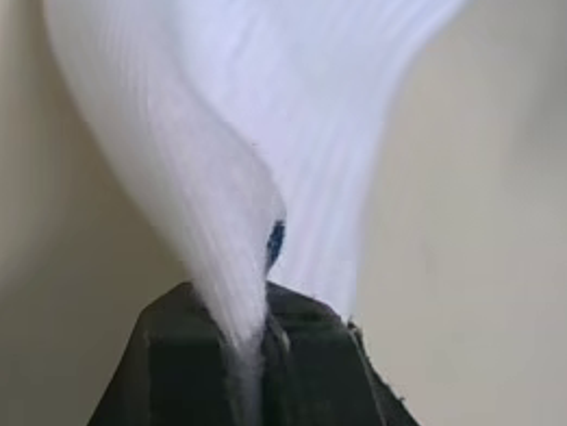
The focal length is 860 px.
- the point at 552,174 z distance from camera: 9 inches.
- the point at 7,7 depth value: 5 inches.
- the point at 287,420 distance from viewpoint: 3 inches.
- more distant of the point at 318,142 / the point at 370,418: The point at 318,142.
